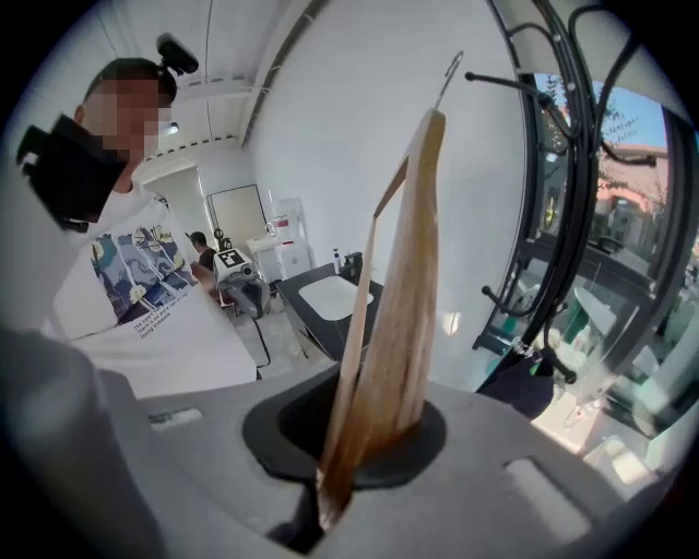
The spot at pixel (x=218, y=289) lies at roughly 335 mm from the camera.
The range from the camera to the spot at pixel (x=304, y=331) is 802 mm.
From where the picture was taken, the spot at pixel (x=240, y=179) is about 2676 mm away.
